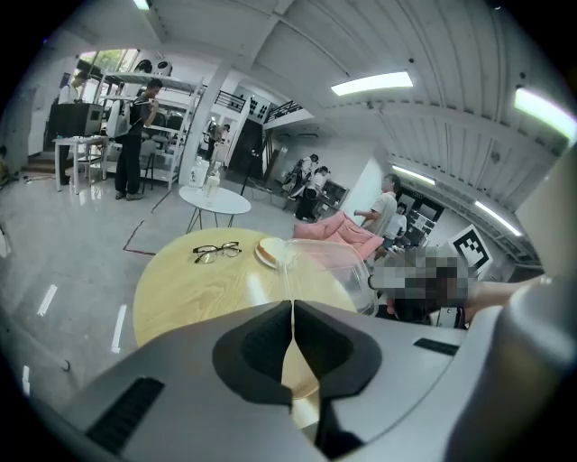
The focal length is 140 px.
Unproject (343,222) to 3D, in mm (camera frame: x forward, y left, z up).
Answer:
(1560, -644, 121)

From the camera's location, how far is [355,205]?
367.5 cm

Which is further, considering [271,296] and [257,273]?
[257,273]

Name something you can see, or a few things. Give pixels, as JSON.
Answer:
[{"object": "container", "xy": [335, 275]}]

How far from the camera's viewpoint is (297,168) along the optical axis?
11.442ft

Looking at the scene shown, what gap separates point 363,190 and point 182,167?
4382mm

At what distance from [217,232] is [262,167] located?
17.142 ft

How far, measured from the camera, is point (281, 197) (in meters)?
3.632

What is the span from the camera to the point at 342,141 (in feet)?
11.185

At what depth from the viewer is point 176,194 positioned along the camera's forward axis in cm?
188.8

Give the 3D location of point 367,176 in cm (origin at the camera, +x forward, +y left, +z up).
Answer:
(322.5, -207.5, 150.4)

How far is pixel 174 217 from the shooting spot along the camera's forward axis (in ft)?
4.723

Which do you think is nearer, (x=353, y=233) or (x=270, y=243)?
(x=270, y=243)

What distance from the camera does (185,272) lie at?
259mm

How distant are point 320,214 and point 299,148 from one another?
2749 millimetres

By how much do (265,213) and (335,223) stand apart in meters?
1.700

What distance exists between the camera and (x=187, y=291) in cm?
22.8

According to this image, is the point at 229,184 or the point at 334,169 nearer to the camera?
the point at 229,184
